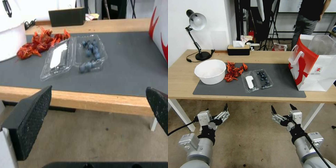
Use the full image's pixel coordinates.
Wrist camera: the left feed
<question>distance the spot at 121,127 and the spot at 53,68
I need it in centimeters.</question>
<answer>~97 cm.</answer>
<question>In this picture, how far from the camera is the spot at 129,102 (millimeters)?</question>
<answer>~248 mm.</answer>
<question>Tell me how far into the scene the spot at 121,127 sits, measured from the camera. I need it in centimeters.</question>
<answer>~111 cm.</answer>
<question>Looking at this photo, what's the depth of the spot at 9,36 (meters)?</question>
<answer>~0.44 m.</answer>
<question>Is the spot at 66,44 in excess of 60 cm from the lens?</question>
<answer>No.</answer>
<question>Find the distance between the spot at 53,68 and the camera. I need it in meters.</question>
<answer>~0.35 m.</answer>
